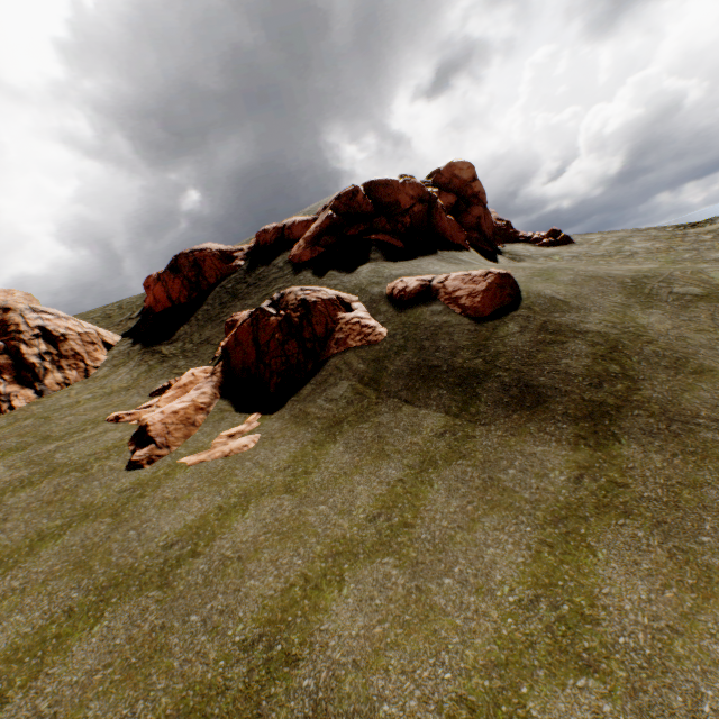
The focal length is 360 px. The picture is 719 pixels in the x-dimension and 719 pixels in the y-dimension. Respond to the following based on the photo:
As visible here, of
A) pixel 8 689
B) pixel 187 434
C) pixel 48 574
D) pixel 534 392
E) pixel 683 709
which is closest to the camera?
pixel 683 709

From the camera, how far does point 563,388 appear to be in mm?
9461

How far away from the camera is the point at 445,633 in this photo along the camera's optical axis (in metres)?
5.27

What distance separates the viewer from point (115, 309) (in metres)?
32.0

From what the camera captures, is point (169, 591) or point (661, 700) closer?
point (661, 700)

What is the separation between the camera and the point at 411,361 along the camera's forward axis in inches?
474

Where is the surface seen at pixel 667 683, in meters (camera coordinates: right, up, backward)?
(3.76, -3.95, -4.39)

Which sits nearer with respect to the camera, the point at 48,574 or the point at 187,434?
the point at 48,574

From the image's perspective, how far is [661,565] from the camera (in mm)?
5766

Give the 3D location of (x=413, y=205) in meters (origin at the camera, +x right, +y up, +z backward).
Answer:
(3.32, 9.42, -21.92)

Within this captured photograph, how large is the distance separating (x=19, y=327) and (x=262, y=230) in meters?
14.4

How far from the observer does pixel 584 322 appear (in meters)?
11.5

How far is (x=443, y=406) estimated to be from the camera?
10.4 m

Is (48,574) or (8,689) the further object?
(48,574)

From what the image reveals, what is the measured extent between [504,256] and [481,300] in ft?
54.8

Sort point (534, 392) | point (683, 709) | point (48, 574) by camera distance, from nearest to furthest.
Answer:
1. point (683, 709)
2. point (48, 574)
3. point (534, 392)

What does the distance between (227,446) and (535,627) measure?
8.86 metres

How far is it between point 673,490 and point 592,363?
3982 millimetres

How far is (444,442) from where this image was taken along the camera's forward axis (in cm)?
927

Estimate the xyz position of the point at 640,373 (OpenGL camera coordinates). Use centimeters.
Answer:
(742, -37, -948)

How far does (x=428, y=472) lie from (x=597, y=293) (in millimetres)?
10205

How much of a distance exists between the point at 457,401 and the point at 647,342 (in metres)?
5.84

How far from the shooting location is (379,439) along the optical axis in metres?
9.92
